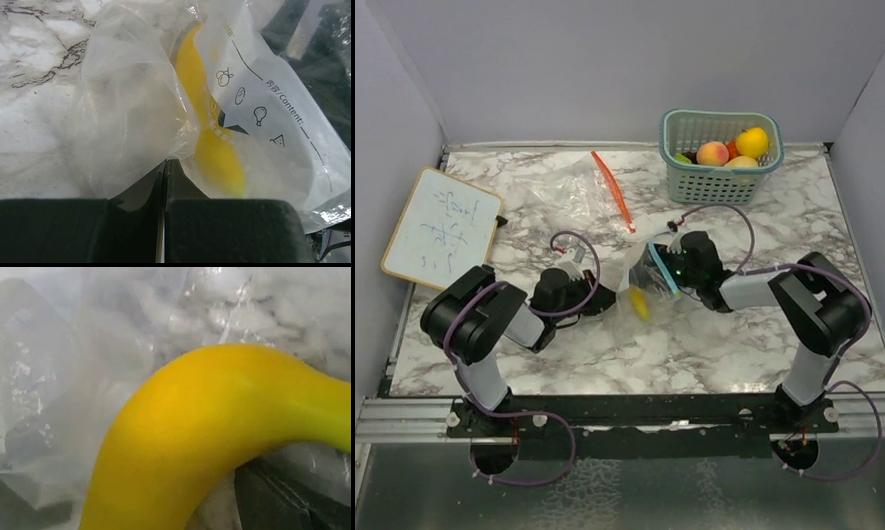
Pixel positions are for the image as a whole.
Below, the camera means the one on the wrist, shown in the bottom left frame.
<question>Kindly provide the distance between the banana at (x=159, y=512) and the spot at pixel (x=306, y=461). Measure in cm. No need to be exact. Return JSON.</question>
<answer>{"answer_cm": 5}</answer>
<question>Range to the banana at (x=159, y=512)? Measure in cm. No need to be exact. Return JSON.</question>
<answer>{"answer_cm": 14}</answer>
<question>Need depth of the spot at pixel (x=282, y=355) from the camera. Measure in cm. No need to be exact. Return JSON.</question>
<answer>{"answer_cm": 13}</answer>
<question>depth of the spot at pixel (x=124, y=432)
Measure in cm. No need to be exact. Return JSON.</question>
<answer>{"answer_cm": 14}</answer>
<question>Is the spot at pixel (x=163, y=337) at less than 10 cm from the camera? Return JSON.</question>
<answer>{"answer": false}</answer>
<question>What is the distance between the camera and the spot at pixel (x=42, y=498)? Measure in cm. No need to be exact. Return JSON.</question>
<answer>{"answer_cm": 19}</answer>
